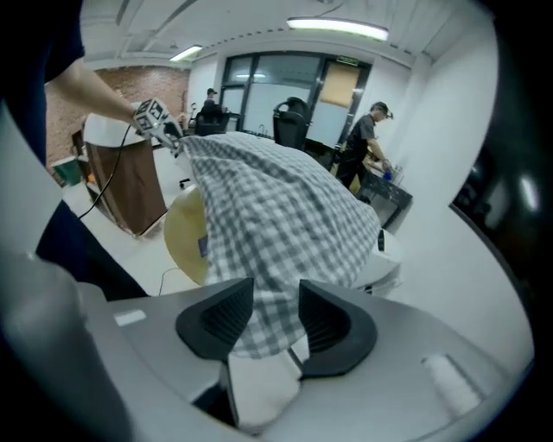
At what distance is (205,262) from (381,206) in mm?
1779

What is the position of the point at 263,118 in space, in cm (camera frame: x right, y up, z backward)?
(-32.5, 231.5, -264.4)

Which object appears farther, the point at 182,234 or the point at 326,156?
the point at 326,156

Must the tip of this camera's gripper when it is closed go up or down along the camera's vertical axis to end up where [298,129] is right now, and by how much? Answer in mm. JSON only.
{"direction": "up", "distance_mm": 539}

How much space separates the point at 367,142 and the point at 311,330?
1.577m

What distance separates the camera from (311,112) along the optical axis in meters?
2.189

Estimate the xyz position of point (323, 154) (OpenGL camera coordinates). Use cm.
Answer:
(100.1, 136.7, -260.1)

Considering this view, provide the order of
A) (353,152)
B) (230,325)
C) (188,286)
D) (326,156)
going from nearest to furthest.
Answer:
(230,325) → (188,286) → (353,152) → (326,156)

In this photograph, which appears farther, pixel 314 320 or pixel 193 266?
pixel 193 266

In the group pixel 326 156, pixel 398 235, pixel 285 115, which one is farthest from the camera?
pixel 326 156

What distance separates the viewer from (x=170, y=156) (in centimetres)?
239.8

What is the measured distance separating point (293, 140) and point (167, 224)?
0.813 metres

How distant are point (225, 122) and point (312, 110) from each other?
5.840 feet

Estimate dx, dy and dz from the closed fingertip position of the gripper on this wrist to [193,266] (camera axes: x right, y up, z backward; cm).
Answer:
(-17.4, -5.5, -13.7)

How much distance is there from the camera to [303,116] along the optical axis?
2.248ft

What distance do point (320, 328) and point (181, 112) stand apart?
5.236 metres

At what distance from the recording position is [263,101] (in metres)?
2.434

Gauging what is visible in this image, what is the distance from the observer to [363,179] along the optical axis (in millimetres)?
1008

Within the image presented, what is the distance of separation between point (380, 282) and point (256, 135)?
360.1 centimetres

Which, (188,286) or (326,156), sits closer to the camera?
(188,286)

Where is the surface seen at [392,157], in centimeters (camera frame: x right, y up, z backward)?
(176.6, 90.8, -151.1)

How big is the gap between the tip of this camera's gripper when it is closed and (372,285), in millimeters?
1276

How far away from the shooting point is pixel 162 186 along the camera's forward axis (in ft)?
5.055

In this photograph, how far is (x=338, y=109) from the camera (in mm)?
1941

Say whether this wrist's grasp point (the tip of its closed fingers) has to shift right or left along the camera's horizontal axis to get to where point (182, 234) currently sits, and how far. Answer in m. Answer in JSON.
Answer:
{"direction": "left", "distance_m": 0.242}

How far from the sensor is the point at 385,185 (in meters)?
0.926

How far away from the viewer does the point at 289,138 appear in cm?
82.7
